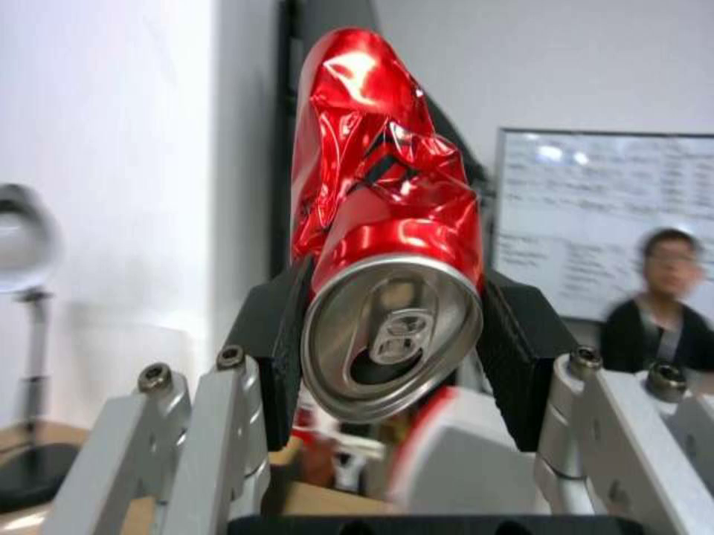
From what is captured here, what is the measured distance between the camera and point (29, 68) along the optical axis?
2.601ft

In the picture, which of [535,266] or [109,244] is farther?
[535,266]

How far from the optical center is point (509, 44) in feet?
7.84

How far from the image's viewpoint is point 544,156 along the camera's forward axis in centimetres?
233.9

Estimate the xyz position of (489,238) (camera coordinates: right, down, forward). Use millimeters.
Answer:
(889, -158, 2435)

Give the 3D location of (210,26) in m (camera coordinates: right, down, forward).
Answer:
(-0.295, -0.365, 0.716)

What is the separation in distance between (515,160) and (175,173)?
2.18m

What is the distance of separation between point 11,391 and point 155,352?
0.48 meters

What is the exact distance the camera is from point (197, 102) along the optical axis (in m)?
0.73

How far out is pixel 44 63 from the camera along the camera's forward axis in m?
0.79

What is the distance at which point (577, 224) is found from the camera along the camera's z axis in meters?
2.33

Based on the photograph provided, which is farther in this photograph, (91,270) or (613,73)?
(613,73)

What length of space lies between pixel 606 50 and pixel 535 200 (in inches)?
33.59

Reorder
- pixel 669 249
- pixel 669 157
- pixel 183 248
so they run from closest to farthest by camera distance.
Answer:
pixel 183 248, pixel 669 249, pixel 669 157

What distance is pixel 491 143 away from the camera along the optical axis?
8.041 ft

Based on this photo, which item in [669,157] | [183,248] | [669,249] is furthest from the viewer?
[669,157]

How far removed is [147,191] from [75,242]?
0.21 m

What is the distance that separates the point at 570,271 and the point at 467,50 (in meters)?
1.30

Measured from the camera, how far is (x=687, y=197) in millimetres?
2261

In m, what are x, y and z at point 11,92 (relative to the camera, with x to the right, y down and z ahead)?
(-0.782, -0.300, 0.806)

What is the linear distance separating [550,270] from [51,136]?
252.1 centimetres

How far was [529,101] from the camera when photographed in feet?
7.86
